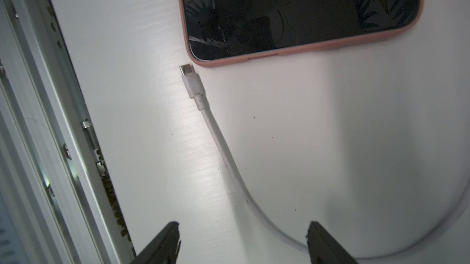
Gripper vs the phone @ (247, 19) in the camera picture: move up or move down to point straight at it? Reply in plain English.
Needs to go up.
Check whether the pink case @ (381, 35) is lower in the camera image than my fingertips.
No.
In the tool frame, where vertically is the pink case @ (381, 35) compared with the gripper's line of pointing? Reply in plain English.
You need 9.0 centimetres up.
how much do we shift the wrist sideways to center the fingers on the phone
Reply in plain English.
That's 0.2 centimetres to the right.
